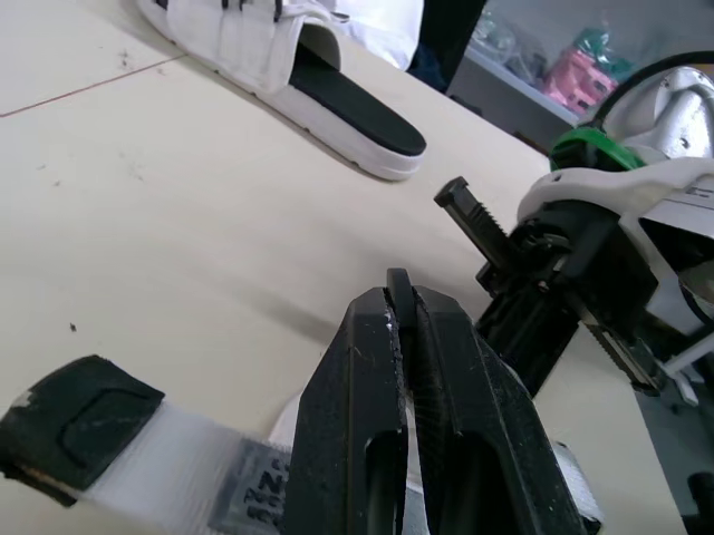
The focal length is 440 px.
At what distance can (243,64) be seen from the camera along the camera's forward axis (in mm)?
311

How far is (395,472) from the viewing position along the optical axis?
6.1cm

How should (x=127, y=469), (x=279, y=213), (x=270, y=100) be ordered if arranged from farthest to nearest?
(x=270, y=100), (x=279, y=213), (x=127, y=469)

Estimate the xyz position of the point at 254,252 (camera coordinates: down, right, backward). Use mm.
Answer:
(-8, -50, -213)

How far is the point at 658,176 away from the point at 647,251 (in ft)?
0.095

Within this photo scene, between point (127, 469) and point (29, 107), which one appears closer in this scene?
point (127, 469)

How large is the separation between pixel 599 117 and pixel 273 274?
6.60 inches

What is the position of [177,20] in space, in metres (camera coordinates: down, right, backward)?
(-0.178, -0.129, -0.309)

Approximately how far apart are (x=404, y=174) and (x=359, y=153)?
1.63 inches

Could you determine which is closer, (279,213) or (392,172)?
(279,213)

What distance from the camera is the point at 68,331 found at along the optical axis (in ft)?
0.472

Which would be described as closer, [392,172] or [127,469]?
[127,469]

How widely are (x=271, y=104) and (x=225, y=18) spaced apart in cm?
6.3

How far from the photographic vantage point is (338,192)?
292 mm

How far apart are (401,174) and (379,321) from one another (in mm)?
273

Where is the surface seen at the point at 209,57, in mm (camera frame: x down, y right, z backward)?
(-153, -109, -315)

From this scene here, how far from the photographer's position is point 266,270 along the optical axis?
20.8 cm

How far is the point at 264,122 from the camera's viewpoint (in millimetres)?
310

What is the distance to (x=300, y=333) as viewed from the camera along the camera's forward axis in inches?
7.50

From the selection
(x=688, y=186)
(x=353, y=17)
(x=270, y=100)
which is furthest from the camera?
(x=353, y=17)

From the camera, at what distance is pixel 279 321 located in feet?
0.621

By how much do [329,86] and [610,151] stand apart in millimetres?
227

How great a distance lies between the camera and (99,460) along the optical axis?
70mm
